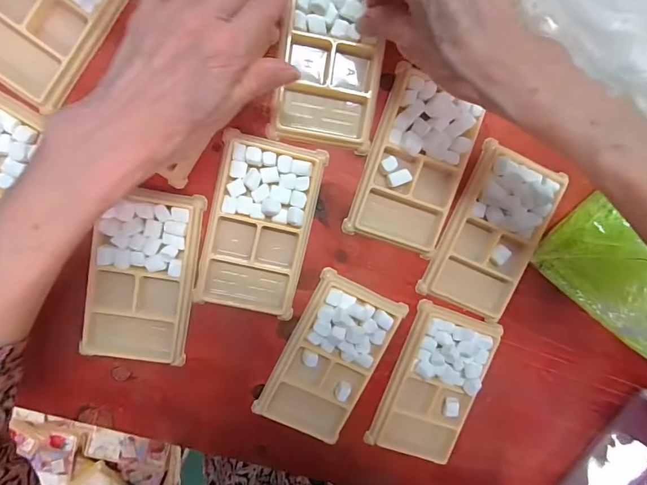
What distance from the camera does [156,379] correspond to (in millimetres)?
320

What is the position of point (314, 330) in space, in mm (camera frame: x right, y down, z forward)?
(-7, 71, 313)

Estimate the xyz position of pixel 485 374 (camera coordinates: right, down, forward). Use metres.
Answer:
(0.143, 0.116, 0.342)

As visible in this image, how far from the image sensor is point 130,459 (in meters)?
0.640

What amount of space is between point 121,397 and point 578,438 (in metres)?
0.425

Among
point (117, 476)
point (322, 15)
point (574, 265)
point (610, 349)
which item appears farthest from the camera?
point (117, 476)

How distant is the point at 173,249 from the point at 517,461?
0.371 metres

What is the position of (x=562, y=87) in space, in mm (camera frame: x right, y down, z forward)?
(126, -82, 204)

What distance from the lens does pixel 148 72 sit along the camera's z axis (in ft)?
0.672

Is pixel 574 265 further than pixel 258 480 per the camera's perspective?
No

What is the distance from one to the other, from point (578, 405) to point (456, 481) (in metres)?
0.136

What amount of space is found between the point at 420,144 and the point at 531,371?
0.231 meters

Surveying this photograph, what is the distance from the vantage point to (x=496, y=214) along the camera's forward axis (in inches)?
12.47

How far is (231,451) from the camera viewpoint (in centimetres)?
33.8

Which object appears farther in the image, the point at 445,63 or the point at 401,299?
the point at 401,299

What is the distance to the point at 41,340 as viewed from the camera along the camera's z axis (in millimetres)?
306

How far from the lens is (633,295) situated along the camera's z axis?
316 millimetres

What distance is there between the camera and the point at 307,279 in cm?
32.0

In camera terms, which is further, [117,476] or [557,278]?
[117,476]

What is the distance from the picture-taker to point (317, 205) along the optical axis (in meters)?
0.313

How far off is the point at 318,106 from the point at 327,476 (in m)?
0.323

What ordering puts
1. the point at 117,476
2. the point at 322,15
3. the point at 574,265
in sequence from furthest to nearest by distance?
the point at 117,476, the point at 574,265, the point at 322,15

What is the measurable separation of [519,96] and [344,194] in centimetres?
14.3
